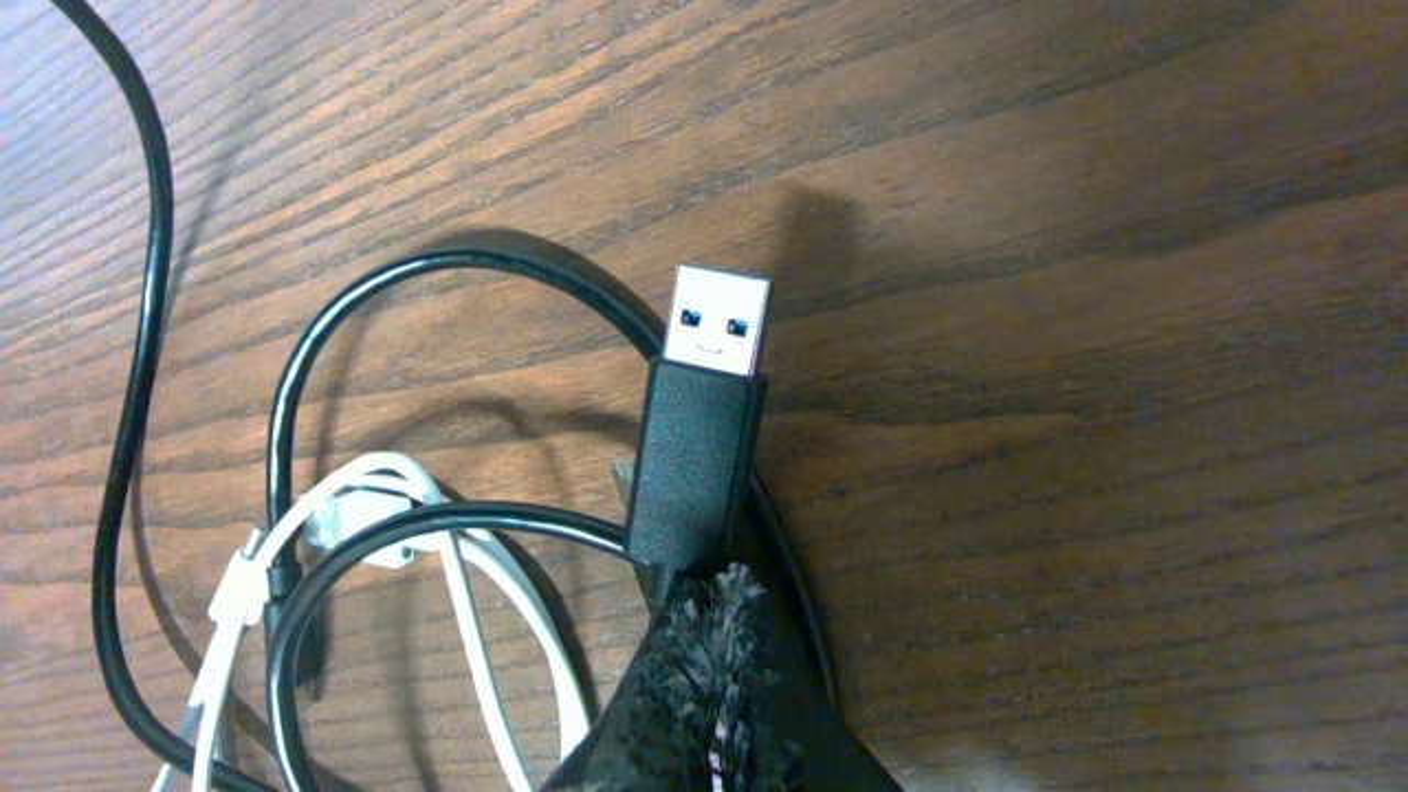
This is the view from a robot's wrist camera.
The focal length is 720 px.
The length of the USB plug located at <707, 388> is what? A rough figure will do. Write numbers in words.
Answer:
thirty-seven millimetres
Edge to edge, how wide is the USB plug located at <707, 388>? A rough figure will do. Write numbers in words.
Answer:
fourteen millimetres
